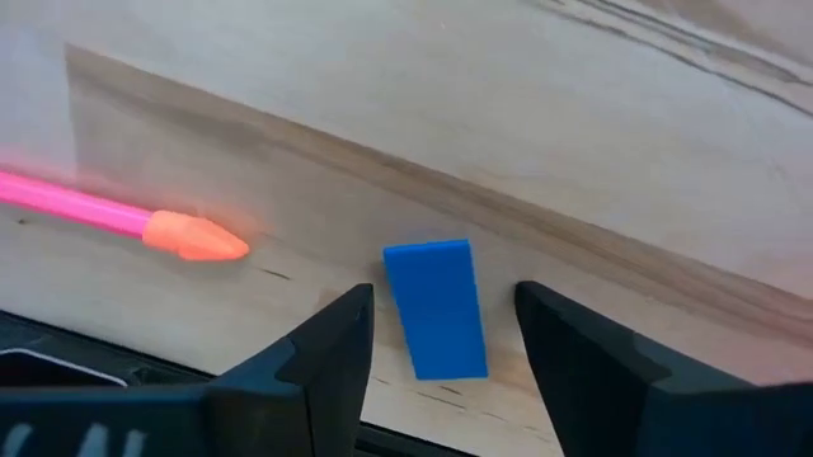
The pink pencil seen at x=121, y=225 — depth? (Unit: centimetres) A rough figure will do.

I'd say 9 cm.

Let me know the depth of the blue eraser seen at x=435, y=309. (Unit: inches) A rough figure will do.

The blue eraser seen at x=435, y=309 sits about 4 in away.

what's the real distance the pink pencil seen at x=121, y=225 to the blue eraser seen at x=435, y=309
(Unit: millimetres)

Around 74 mm.

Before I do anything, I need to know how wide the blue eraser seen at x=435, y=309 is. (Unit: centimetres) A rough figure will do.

Around 2 cm, I'd say.

